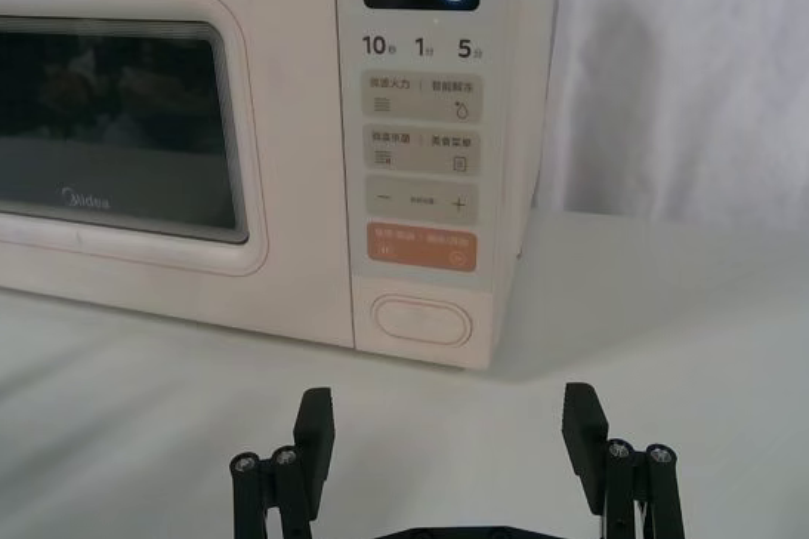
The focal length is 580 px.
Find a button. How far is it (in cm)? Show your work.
Location: (422, 319)
Opposite edges: (371, 314), (471, 327)
Apparent span = √((471 - 371)² + (327 - 314)²) = 101 px
Real span ≈ 5.7 cm
Depth = focal length × real span / apparent span = 580 × 5.7 / 101 = 32.7 cm
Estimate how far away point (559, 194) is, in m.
0.641
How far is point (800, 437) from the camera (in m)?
0.303
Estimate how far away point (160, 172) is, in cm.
33.7
